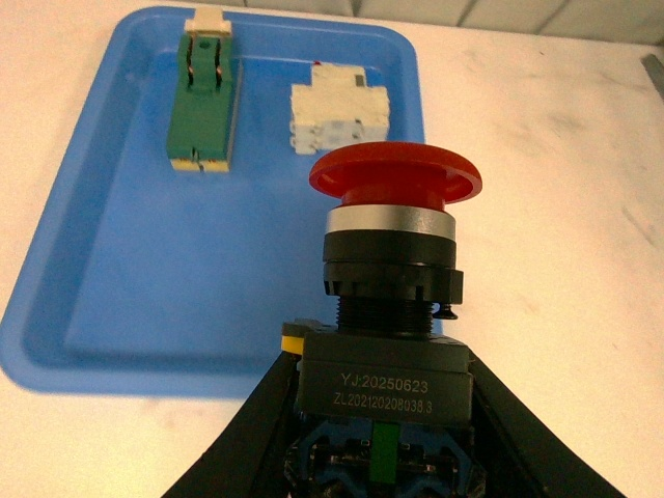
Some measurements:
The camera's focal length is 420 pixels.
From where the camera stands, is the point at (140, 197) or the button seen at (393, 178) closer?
The button seen at (393, 178)
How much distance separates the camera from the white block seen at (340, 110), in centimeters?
32 centimeters
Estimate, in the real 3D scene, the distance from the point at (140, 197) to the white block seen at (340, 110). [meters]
0.17 meters
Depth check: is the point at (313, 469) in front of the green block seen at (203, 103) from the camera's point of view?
Yes
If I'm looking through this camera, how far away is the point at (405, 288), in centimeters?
8 centimeters
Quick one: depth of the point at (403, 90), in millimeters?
343 millimeters
